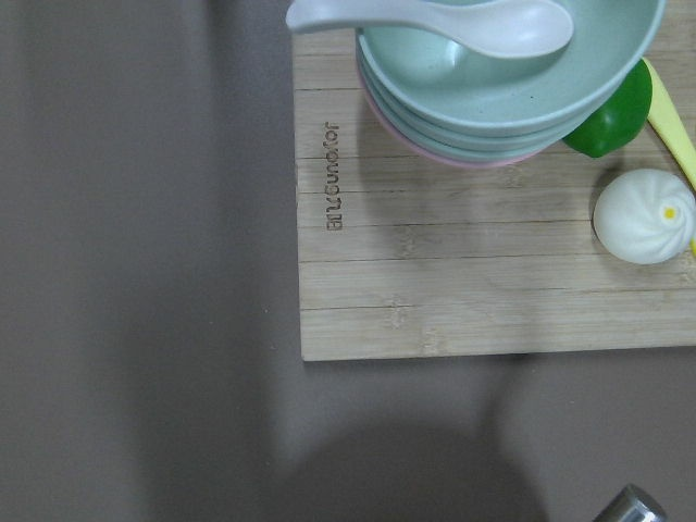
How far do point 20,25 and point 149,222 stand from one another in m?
0.159

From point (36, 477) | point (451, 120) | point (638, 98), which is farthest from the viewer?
point (36, 477)

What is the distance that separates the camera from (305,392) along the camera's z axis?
1.090ft

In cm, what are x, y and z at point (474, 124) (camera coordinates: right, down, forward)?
(5.3, -5.7, 21.4)

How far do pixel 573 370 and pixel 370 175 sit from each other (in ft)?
0.617

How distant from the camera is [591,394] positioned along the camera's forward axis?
13.24 inches

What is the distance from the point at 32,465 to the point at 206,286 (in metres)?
0.163

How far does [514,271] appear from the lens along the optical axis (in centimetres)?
32.9

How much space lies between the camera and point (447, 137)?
0.234m

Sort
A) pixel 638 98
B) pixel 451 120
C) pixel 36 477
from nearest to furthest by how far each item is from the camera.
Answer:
pixel 451 120
pixel 638 98
pixel 36 477

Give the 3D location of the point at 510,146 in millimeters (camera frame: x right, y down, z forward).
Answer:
(75, -53, 235)

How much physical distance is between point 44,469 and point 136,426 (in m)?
0.066

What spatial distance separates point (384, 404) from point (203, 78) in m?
0.248

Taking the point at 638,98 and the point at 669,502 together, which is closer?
the point at 638,98

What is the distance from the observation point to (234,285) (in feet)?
1.093

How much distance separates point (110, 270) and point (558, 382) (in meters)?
0.307

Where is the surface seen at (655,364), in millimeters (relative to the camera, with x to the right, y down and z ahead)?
(206, 71, 338)

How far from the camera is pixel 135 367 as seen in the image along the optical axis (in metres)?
0.330

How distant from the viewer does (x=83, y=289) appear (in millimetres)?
331

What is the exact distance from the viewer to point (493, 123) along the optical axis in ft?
0.699

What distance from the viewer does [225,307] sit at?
333 millimetres

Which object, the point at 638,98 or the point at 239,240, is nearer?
the point at 638,98

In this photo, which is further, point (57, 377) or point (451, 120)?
point (57, 377)
